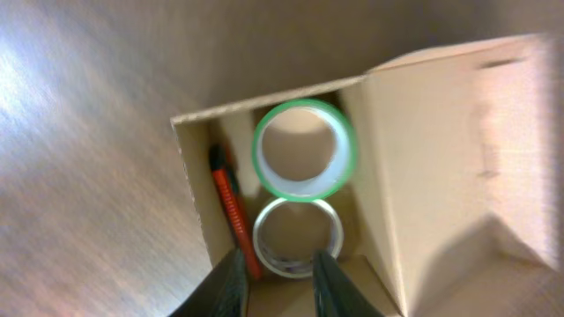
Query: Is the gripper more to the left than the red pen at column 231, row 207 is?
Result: No.
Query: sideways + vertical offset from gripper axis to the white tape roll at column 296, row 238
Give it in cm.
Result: 2 centimetres to the right, then 14 centimetres down.
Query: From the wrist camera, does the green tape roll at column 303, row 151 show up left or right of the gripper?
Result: Right.
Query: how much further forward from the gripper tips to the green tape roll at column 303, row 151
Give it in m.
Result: 0.21 metres.
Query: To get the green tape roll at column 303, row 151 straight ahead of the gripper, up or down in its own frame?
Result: Down.
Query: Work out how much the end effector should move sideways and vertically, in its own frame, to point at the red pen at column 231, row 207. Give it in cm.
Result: 5 centimetres to the left, then 9 centimetres down.
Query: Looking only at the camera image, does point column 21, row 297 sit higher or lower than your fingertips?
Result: Lower.
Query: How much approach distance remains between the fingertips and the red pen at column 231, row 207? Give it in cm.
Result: 17 centimetres.
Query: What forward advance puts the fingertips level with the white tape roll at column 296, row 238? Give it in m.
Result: 0.18 metres.
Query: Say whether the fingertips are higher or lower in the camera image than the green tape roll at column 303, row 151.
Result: Lower.
